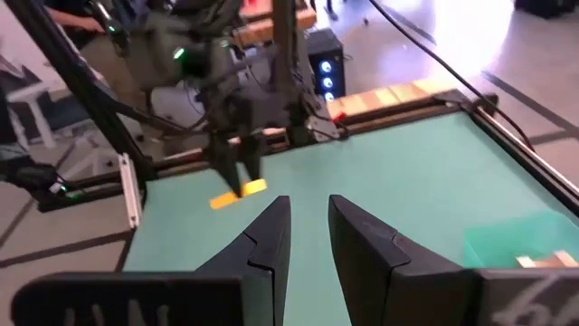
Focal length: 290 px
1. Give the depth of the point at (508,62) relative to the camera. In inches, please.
97.3 in
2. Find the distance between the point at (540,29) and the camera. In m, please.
2.774 m
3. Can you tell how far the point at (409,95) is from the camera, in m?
0.738 m
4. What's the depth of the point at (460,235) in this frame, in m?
0.439 m
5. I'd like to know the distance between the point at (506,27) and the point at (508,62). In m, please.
0.783 m
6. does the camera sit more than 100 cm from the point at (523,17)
Yes
